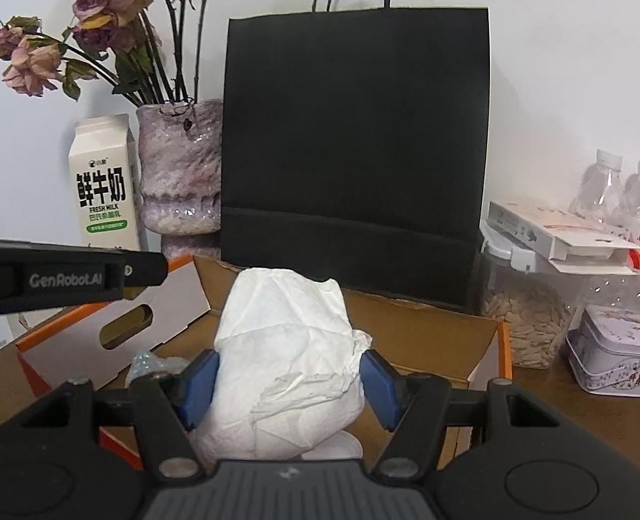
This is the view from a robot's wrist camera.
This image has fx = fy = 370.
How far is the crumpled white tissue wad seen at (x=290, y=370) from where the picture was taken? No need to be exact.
about 133 mm

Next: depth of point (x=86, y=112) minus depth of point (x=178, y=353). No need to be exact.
about 187 mm

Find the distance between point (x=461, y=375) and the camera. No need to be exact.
about 310 mm

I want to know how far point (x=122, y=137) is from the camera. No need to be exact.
about 362 mm

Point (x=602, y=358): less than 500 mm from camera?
yes

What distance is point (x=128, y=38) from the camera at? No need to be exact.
about 273 mm

